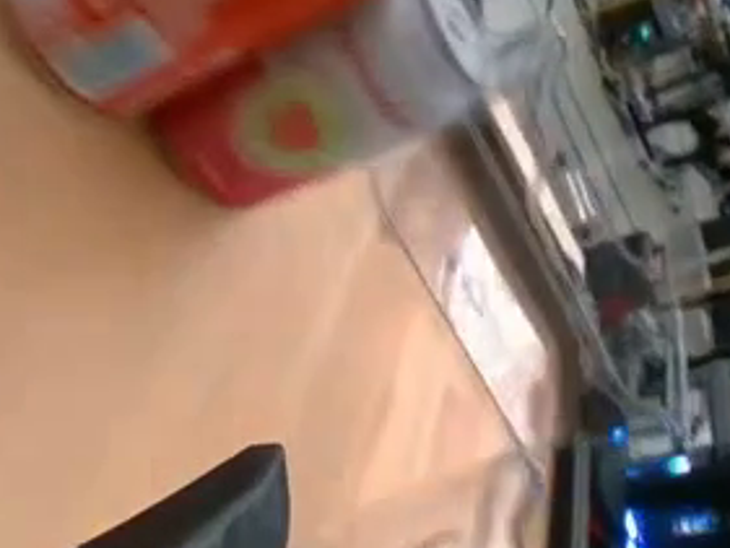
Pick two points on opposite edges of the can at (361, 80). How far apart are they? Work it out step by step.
True size ≈ 12.4 cm
Endpoints: (195, 184), (477, 9)
Apparent size = √((477 − 195)² + (184 − 9)²) = 332 px
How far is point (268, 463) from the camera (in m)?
0.096
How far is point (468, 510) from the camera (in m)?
0.469
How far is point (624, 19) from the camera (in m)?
4.141
